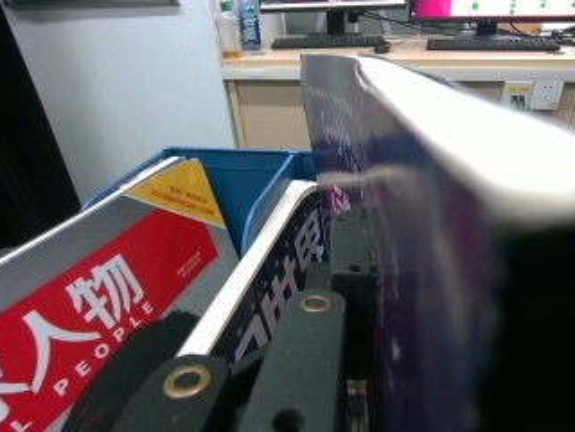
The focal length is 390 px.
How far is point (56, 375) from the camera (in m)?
0.161
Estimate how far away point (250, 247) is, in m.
0.166
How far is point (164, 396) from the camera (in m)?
0.055
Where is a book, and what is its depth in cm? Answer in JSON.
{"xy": [112, 283], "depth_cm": 18.5}
